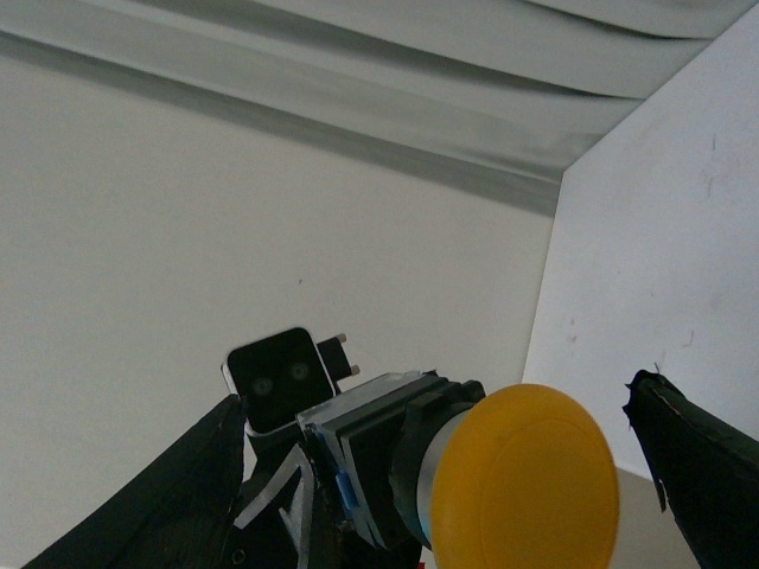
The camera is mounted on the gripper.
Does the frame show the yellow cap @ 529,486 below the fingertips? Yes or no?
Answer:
yes
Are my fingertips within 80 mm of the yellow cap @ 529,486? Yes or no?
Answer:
yes
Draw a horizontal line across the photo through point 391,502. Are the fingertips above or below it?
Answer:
above
